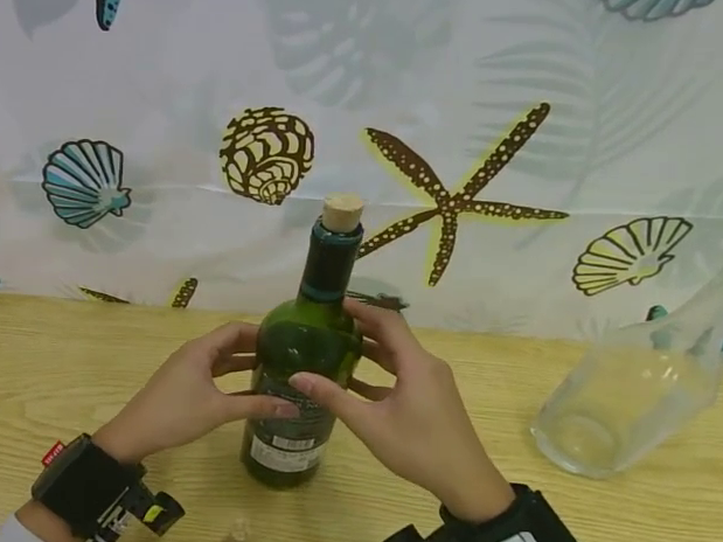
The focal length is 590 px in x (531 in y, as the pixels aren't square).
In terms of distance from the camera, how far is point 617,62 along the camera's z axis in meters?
0.51

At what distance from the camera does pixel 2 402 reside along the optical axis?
0.51 metres

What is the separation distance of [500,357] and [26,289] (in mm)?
547

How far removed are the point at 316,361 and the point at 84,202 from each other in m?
0.31

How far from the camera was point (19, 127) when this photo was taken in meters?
0.48

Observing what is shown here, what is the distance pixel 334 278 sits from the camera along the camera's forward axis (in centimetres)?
36.0

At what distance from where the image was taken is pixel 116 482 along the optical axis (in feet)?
1.11

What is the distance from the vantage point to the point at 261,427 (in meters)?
0.44

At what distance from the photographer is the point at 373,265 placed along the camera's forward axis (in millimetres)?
626

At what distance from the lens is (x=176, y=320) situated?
25.44 inches

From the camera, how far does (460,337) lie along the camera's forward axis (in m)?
0.73

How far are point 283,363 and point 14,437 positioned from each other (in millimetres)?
298

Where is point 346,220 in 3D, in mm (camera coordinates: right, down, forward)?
(-9, -30, 333)

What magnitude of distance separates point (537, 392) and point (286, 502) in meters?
0.30

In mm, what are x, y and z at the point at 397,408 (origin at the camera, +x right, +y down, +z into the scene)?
(21, 91, 362)

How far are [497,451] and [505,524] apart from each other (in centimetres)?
28.0

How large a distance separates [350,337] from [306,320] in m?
0.04

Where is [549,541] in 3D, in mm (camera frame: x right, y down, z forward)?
(98, 161, 337)
